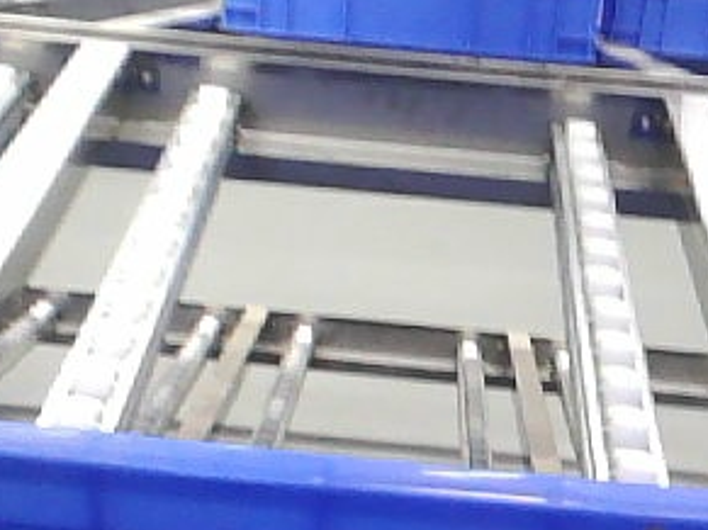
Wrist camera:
1. Can you see whether the spot at x=169, y=205 or the spot at x=587, y=130 is farther from the camera?
The spot at x=587, y=130
2. In the actual world, the spot at x=587, y=130 is how far from the spot at x=512, y=183?
7.6cm
3. is the spot at x=551, y=54 closer than 200cm to the camera
Yes
4. Estimate the distance between the camera and the spot at x=188, y=205.
85.0cm
5. Compute the depth of the spot at x=468, y=66 in camera coordinates.
103.1cm
6. Tell me the distance from the viewpoint to the spot at x=512, y=183.
101.4cm
7. What's the range from the camera to the spot at x=701, y=151?
93.6cm
8. What is the Euclidean distance between the spot at x=169, y=205 and the spot at x=188, y=205?
1.4cm
